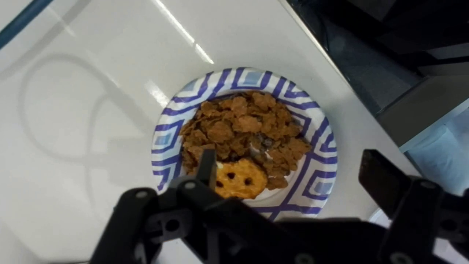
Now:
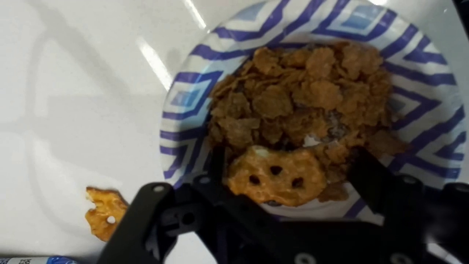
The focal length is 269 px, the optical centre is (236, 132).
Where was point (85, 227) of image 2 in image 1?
hidden
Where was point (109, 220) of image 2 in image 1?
hidden
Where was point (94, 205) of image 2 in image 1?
hidden
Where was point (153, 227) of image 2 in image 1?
on the gripper
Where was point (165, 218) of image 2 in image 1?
on the gripper
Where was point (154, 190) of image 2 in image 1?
on the gripper
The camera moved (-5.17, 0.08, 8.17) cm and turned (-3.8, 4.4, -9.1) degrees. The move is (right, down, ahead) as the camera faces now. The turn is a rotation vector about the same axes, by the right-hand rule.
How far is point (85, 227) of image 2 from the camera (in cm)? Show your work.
Same point in image 1: hidden, so can't triangulate
Depth by eye: about 18.8 cm
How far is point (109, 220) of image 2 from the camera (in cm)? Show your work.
Same point in image 1: hidden, so can't triangulate
Depth by eye: about 18.5 cm
